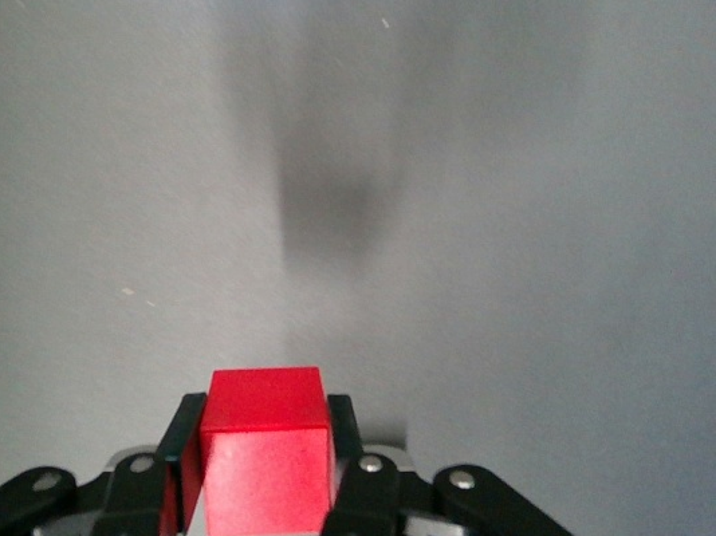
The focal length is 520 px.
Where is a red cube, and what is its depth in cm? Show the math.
Pixel: (264, 452)
Edges: (263, 369), (270, 535)
Apparent span = sqrt((270 - 263)^2 + (535 - 369)^2) = 166 px
Real span ≈ 4.5 cm
Distance = focal length * real span / apparent span = 520 * 4.5 / 166 = 14.1 cm
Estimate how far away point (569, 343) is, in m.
0.24
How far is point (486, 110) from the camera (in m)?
0.21
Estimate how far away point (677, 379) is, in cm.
24.8
